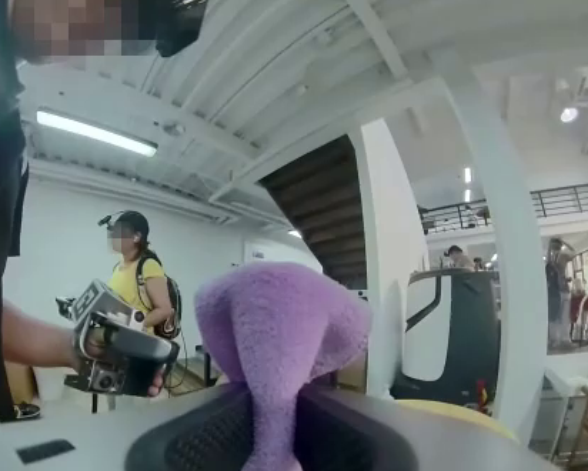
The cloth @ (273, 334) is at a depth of 8.9 centimeters.
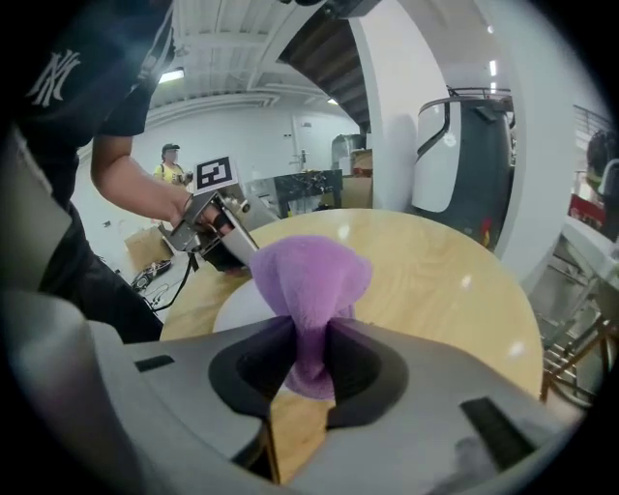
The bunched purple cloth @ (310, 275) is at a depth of 9.7 centimeters.
